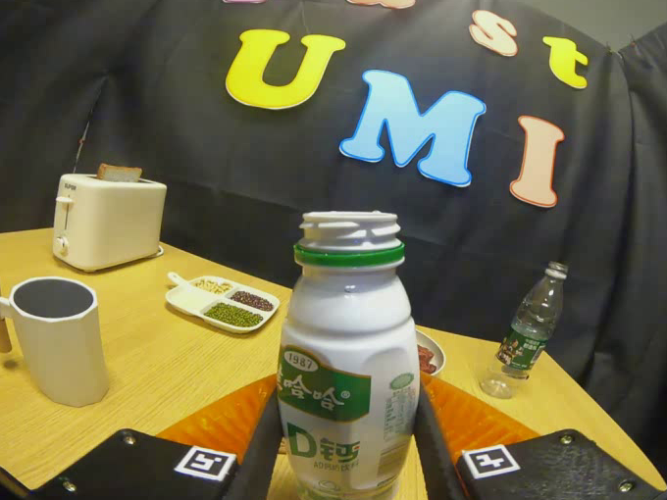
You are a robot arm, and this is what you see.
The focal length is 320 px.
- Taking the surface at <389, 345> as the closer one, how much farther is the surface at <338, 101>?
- 69.1 centimetres
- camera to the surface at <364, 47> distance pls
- 77.0 centimetres
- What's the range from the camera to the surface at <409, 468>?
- 22.1 centimetres
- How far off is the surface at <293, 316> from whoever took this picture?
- 10.8 centimetres
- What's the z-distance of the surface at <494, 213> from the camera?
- 78.6 centimetres
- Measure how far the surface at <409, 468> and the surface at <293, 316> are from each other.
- 24.4 centimetres
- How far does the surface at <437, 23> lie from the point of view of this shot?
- 74.2 centimetres
